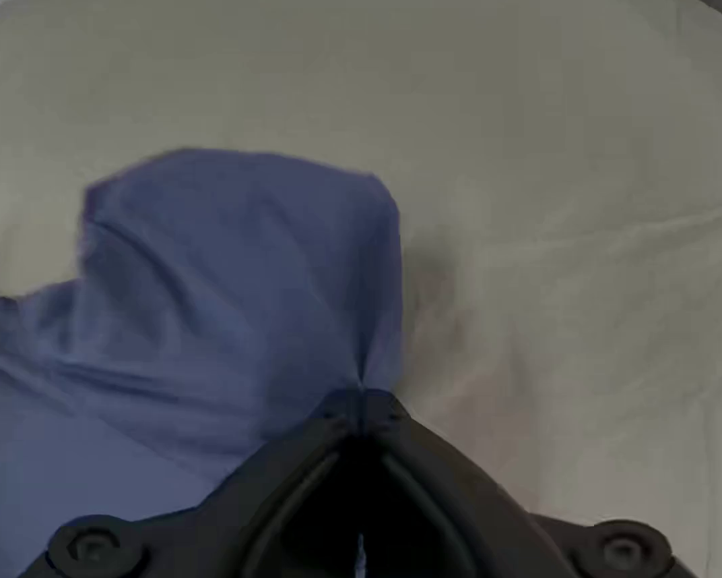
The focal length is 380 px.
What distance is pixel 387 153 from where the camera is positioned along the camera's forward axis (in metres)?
0.21

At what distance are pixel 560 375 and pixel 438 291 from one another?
0.07 m

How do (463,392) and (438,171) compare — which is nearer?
(463,392)

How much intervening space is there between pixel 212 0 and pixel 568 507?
0.58 meters

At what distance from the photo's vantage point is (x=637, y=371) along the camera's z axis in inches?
5.76

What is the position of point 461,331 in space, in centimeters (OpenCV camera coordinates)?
(4.3, 1.9, 16.1)

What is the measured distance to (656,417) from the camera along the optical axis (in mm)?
137

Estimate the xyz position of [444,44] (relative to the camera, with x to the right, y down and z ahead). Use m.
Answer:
(0.072, -0.203, 0.272)

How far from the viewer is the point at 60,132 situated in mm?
242

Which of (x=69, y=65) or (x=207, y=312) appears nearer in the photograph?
(x=207, y=312)

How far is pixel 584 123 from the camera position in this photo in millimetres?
218

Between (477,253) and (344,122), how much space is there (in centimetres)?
12.0

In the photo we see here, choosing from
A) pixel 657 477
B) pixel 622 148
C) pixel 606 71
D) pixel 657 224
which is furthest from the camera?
pixel 606 71

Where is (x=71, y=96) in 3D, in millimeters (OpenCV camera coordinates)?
(-286, -172, 270)

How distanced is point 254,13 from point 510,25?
0.895 feet

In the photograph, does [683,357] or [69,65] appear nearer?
[683,357]

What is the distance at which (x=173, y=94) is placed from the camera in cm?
25.3

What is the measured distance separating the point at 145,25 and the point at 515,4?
0.45m

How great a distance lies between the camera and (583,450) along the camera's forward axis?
0.14 m

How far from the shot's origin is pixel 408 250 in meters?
0.18

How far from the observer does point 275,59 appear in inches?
10.61

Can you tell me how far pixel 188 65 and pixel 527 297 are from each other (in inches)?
12.71

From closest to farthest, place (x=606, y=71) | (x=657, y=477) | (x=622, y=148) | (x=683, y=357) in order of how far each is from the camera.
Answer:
(x=657, y=477) < (x=683, y=357) < (x=622, y=148) < (x=606, y=71)
